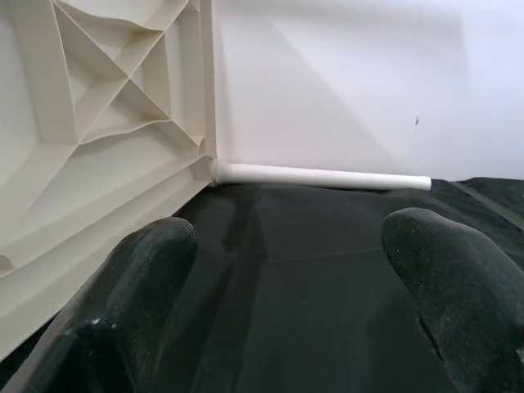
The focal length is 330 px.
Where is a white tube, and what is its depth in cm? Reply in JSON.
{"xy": [226, 173], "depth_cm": 57.2}
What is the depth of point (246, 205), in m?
0.46
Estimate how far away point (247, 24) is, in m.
0.52
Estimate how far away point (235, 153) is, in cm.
61.8
